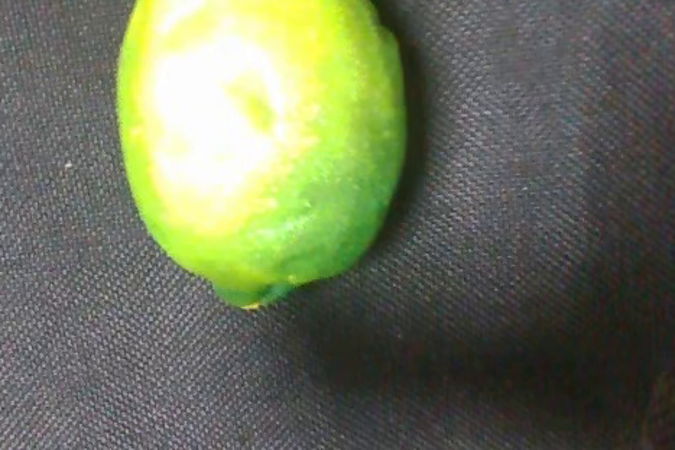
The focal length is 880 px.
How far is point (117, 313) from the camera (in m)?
0.243
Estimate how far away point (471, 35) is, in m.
0.223
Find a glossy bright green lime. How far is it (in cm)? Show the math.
Position in the image: (263, 113)
Edge pixels: (118, 122), (402, 82)
Size in pixels = √((402 - 118)² + (122 - 82)²) = 287 px
Physical size ≈ 6.1 cm
Distance from the camera = focal length · physical size / size in pixels = 880 · 6.1 / 287 = 18.7 cm
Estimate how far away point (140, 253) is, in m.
0.239
